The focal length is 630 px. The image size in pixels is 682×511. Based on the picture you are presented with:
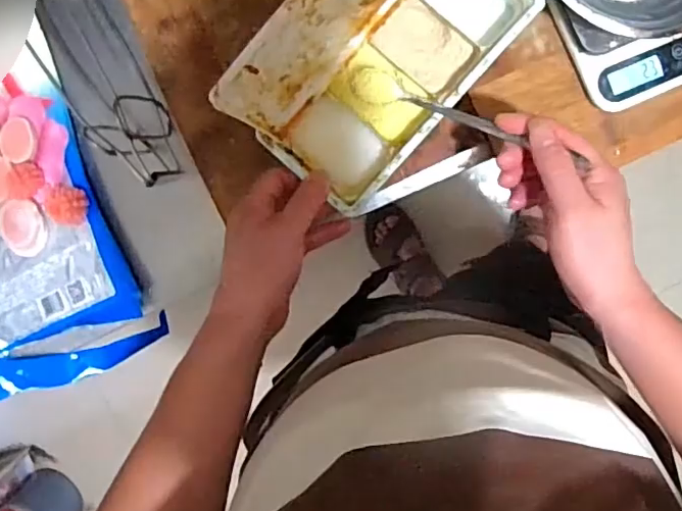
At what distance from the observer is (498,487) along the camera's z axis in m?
0.28

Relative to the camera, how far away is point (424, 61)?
45.2 centimetres

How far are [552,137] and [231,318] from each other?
233mm

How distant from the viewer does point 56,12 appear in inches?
20.59

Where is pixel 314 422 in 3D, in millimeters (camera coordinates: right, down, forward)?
(-16, 92, 340)

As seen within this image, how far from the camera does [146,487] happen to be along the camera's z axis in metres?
0.35

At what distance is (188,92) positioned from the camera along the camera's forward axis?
500 millimetres

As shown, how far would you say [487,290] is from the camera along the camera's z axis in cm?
80.6

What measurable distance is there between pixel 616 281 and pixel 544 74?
0.655 ft

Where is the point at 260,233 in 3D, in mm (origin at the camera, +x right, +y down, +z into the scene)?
(-54, -14, 420)

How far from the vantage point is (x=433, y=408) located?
1.038ft

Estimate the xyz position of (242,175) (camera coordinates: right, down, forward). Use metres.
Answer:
(-0.081, -0.065, 0.508)

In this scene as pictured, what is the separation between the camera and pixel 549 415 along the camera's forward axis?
31.2cm

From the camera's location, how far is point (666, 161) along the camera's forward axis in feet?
3.84
